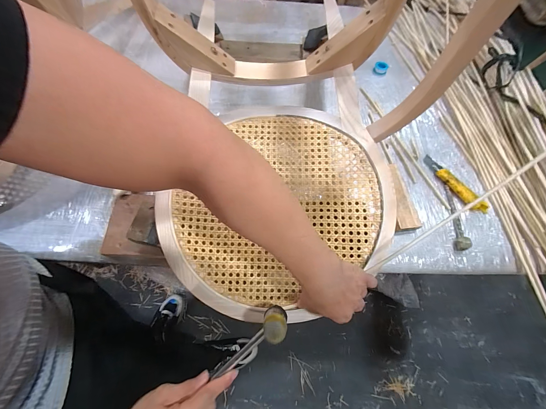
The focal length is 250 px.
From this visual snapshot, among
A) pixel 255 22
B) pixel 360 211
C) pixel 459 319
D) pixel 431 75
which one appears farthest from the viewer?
pixel 459 319

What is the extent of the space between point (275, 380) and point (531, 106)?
127.0cm

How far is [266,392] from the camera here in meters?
1.03

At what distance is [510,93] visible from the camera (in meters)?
0.66

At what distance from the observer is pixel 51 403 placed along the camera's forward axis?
0.38 metres

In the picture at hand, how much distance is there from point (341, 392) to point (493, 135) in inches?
43.16

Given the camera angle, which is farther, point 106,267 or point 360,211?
point 106,267

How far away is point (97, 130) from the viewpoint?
0.16 metres

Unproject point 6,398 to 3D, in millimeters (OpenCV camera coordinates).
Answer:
(-304, 221, 282)

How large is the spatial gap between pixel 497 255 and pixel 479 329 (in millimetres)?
924

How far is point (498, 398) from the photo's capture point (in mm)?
1063

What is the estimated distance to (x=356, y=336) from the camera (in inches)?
44.11

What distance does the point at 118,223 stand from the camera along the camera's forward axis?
1.677 ft

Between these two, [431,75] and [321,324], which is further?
[321,324]

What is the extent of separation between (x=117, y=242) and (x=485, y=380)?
5.076ft

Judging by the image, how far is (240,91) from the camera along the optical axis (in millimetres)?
718

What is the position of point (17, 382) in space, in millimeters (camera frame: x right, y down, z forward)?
(-301, 210, 291)

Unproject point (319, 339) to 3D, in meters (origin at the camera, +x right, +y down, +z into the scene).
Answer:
(0.212, 0.614, 1.126)

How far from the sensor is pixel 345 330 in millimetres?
1136

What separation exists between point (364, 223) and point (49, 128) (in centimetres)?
44.7

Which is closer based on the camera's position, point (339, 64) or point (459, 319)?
point (339, 64)

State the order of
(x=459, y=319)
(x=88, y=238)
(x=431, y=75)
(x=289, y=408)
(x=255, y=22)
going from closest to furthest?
(x=431, y=75)
(x=88, y=238)
(x=255, y=22)
(x=289, y=408)
(x=459, y=319)

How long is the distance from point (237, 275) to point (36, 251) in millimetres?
419
